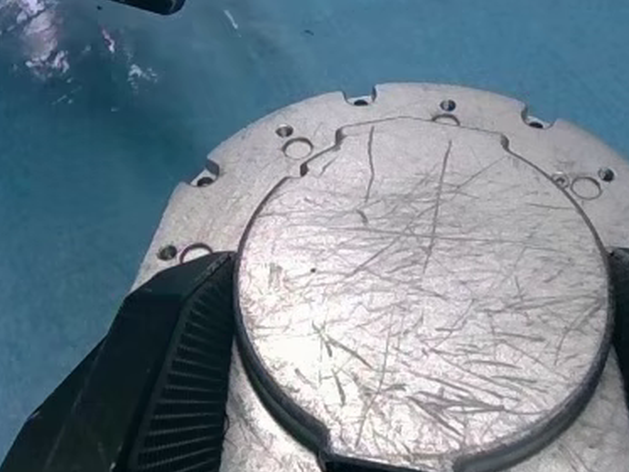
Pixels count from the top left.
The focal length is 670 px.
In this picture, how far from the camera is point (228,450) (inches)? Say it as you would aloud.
Four inches.
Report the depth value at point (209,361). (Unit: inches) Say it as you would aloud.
Three inches.
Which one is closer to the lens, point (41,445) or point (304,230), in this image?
Point (41,445).
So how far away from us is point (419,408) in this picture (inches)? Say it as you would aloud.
Three inches.
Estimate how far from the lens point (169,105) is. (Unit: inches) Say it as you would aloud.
Seven inches.
